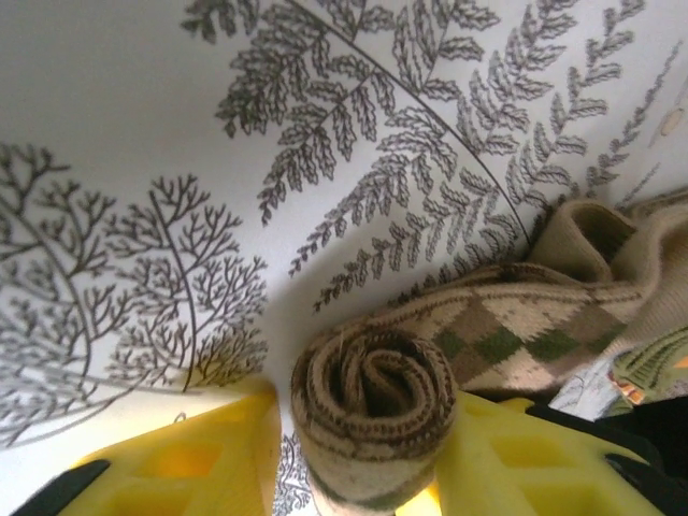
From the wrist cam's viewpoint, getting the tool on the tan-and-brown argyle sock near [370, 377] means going up.
